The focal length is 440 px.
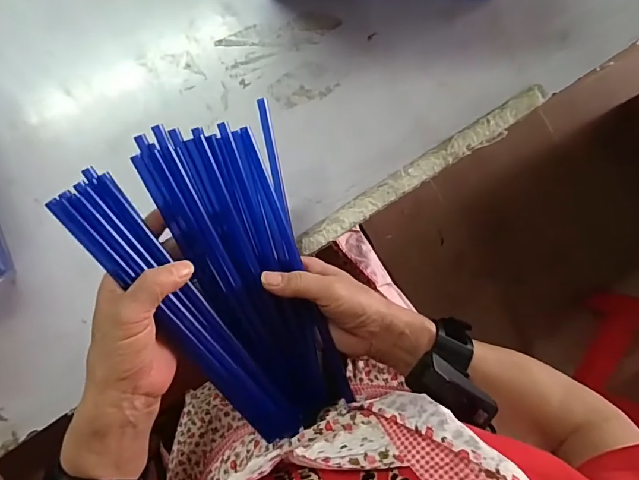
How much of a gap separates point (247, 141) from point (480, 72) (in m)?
0.27

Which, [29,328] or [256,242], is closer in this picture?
[256,242]

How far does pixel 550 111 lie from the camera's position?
48.47 inches

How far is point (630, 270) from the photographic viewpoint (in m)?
1.58

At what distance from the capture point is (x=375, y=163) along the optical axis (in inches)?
17.46

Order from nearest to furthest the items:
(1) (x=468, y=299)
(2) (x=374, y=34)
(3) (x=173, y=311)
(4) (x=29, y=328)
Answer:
(3) (x=173, y=311) < (4) (x=29, y=328) < (2) (x=374, y=34) < (1) (x=468, y=299)

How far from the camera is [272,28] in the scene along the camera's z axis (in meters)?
0.45

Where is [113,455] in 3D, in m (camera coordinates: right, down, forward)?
(-0.139, 0.146, 0.294)

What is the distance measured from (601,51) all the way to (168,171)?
0.48 metres

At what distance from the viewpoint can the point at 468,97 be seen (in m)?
0.45

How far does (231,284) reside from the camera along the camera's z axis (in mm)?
336

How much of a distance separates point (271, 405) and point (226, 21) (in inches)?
14.65

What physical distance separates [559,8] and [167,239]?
45.7 cm

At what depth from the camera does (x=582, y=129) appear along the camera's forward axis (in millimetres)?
1256

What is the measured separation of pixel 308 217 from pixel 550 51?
0.30 meters

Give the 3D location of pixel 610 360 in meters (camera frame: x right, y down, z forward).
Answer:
(0.769, 0.320, 1.152)

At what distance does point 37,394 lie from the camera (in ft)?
1.33

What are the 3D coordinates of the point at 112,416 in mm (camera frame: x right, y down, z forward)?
(-137, 117, 289)

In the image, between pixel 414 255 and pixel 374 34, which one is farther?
pixel 414 255

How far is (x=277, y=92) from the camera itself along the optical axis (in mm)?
441

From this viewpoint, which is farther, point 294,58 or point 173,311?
point 294,58

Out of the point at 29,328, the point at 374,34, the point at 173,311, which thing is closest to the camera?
the point at 173,311

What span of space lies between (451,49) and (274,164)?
240 millimetres
